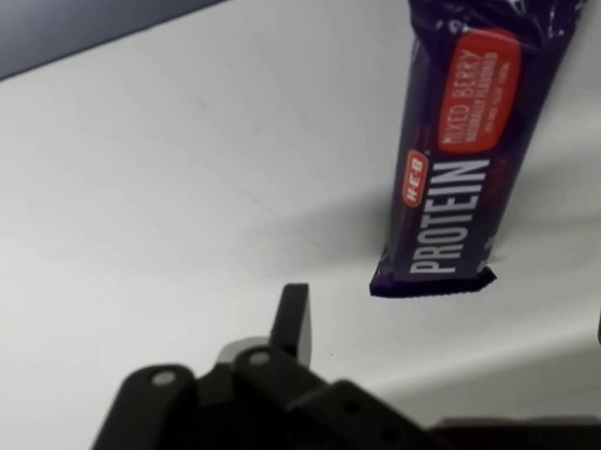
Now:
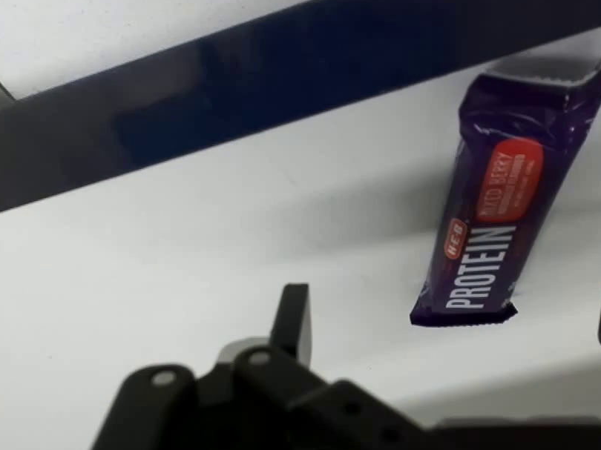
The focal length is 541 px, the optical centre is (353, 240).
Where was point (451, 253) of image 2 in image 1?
[411, 200]
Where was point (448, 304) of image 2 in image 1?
[412, 268]
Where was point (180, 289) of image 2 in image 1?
[80, 254]
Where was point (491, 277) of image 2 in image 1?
[462, 231]
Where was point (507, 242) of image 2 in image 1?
[480, 182]
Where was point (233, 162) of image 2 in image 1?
[119, 74]
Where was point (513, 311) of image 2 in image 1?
[492, 277]
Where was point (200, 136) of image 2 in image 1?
[74, 39]
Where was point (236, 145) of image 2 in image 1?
[119, 48]
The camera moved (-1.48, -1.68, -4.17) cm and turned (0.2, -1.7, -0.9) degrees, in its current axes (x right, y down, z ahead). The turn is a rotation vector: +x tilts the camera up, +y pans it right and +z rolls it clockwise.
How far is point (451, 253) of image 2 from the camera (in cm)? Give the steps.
Match in image 1: (411, 200)
Lens distortion: small
Without the rotation = (411, 200) rotated by (-0.2, 1.7, 0.9) degrees = (428, 203)
Shift in y = 203 - 253 = -50 px
Pixels from centre = 203 - 240 = -37 px
Depth = (focal length × move down - pixels from centre × move ahead) / shift = (541 × (-1.68) - (-37) × (-4.17)) / (-50) = (-908.88 - 154.29) / (-50) = -1063.17 / (-50) = 21.3 cm
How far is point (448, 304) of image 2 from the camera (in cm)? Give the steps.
Match in image 1: (412, 268)
Lens distortion: small
Without the rotation = (412, 268) rotated by (-0.2, 1.7, 0.9) degrees = (428, 271)
Shift in y = 271 - 304 = -33 px
Pixels from centre = 271 - 240 = 31 px
Depth = (focal length × move down - pixels from centre × move ahead) / shift = (541 × (-1.68) - 31 × (-4.17)) / (-33) = (-908.88 - (-129.27)) / (-33) = -779.61 / (-33) = 23.6 cm
